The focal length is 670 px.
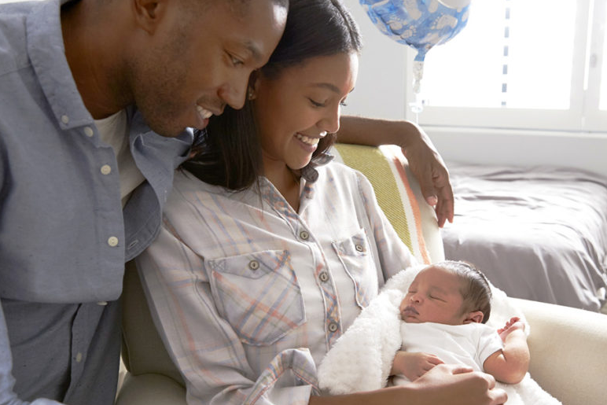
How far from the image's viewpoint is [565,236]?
2.42m

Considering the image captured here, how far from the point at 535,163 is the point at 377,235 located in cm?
236

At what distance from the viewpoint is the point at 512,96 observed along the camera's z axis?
3658 millimetres

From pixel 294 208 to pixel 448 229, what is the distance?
4.20ft

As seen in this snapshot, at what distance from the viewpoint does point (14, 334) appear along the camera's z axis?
103 centimetres

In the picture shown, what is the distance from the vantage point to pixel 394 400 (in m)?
1.05

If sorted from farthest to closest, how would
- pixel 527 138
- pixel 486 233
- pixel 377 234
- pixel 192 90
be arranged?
1. pixel 527 138
2. pixel 486 233
3. pixel 377 234
4. pixel 192 90

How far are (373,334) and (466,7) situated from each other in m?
1.63

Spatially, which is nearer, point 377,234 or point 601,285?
point 377,234

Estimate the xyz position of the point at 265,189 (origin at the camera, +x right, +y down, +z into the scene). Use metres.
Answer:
(-0.07, -0.02, 1.27)

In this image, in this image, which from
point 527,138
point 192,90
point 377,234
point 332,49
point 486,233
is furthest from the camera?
point 527,138

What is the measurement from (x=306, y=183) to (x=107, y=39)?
1.63 feet

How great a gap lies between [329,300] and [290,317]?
0.10 meters

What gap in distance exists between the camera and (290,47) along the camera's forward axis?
1185 millimetres

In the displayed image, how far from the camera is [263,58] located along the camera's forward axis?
3.36 feet

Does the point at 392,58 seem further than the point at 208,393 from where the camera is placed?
Yes

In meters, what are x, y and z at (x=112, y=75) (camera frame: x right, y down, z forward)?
(-0.28, -0.19, 1.02)

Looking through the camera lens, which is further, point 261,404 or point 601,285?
point 601,285

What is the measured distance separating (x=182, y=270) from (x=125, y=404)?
269mm

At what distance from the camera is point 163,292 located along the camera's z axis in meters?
1.12

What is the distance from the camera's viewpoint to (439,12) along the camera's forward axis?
2.31 metres

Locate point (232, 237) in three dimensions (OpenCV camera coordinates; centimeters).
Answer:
(-12, 6, 117)

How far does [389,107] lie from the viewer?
402 centimetres
